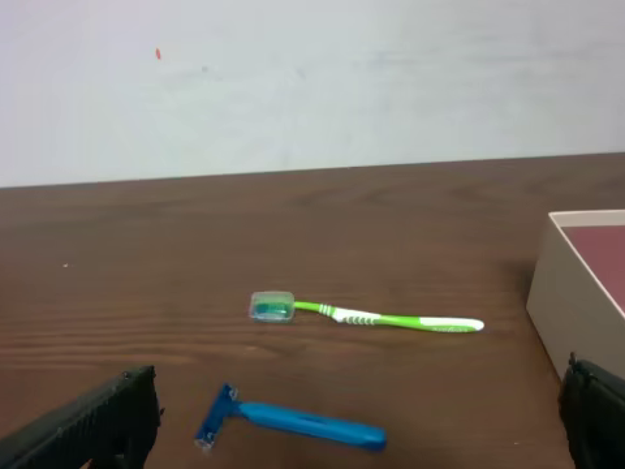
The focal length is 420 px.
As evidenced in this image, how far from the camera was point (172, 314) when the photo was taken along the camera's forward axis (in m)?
0.373

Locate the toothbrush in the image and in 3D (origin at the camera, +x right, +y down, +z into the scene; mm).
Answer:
[369,317], at (47, 67, 342)

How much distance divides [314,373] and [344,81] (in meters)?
0.382

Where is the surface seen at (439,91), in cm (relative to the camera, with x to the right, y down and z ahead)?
(16.8, -18.9, 54.6)

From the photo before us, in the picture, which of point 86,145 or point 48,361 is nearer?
point 48,361

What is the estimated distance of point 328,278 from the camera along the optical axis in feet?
1.306

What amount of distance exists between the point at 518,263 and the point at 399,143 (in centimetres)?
26.2

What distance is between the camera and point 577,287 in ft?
0.858

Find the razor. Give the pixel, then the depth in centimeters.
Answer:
(296, 424), 26.1 centimeters

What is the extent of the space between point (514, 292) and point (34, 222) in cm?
54.7

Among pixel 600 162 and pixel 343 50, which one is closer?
pixel 343 50

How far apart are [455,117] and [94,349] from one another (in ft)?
1.621

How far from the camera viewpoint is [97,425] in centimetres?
7.6

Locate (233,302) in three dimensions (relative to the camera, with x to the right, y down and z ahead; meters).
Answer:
(-0.068, 0.060, 0.379)

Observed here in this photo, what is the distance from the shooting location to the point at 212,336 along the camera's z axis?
0.346 m

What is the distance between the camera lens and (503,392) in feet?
0.904

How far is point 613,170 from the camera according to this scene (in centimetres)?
54.0

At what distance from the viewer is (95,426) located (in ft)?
0.249
